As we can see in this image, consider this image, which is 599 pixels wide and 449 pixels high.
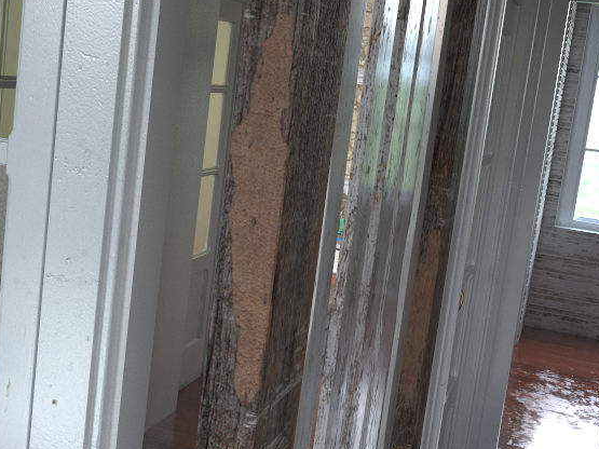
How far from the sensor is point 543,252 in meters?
7.48

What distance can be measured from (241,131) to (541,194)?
6.00 meters

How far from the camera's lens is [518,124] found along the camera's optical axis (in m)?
3.63

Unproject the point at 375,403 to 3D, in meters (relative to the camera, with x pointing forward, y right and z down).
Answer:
(2.02, 0.16, 0.37)

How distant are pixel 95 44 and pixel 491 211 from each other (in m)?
2.55

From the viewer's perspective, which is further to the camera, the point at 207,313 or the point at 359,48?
the point at 207,313

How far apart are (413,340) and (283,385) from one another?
1214 mm

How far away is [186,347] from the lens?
5.11 meters

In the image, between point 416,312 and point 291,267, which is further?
point 416,312

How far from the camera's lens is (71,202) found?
4.56 feet

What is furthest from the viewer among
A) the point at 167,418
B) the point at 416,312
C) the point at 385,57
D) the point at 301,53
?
the point at 167,418

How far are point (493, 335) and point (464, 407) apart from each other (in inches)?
12.1

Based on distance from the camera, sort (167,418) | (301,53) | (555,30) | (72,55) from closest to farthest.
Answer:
1. (301,53)
2. (72,55)
3. (555,30)
4. (167,418)

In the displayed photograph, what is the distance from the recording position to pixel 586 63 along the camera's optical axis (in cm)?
736

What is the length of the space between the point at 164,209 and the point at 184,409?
352 cm

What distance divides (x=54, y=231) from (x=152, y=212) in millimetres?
150

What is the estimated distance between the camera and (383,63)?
1.57 meters

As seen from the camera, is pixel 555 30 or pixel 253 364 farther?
pixel 555 30

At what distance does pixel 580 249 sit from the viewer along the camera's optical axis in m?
7.40

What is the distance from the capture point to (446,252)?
2380mm

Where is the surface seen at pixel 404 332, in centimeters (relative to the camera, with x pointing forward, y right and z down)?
(224, 24, 25)

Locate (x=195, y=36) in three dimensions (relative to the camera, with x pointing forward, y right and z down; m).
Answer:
(4.29, -0.47, -0.85)

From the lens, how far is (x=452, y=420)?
377cm
